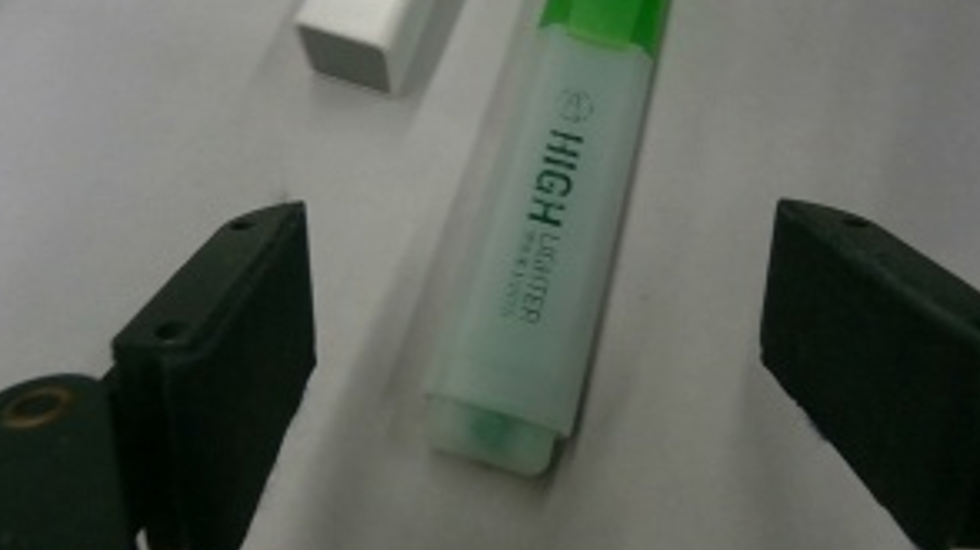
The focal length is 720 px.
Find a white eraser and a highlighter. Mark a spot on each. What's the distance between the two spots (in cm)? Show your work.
White eraser: pixel (368, 5), depth ≈ 13.4 cm
Highlighter: pixel (521, 325), depth ≈ 11.7 cm
Offset across the image ≈ 6.3 cm
Depth offset = 13.4 - 11.7 = 1.7 cm
Straight-line distance = √(offset across the image² + depth offset²) = √(6.3² + 1.7²) = 6.5 cm
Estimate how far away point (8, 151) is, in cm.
14.2
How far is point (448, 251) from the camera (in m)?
0.14
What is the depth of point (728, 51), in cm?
15.8
